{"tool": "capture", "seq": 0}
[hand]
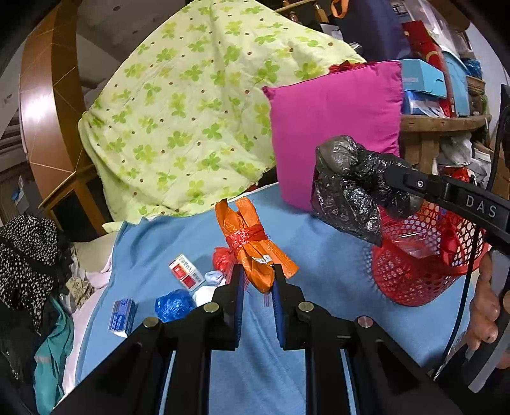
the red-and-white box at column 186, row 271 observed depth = 16.0 in
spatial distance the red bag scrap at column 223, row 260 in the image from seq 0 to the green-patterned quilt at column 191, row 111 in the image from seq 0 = 33.7 in
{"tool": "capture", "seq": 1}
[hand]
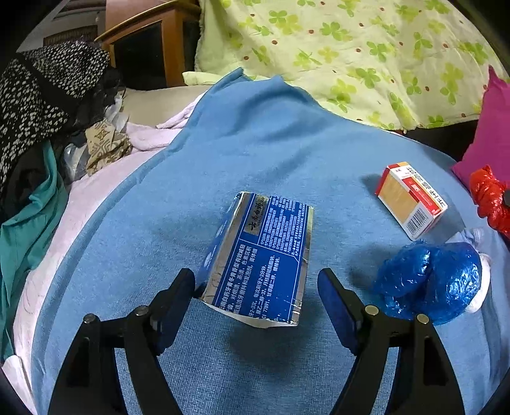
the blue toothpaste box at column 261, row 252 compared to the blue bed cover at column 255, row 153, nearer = the blue toothpaste box
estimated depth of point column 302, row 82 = 19.9 in
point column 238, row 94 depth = 13.4 in
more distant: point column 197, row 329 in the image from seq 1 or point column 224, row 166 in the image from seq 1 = point column 224, row 166 in the image from seq 1
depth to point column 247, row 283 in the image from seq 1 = 4.1 in
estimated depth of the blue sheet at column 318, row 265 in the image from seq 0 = 14.8 in
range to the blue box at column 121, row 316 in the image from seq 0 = 13.0 in
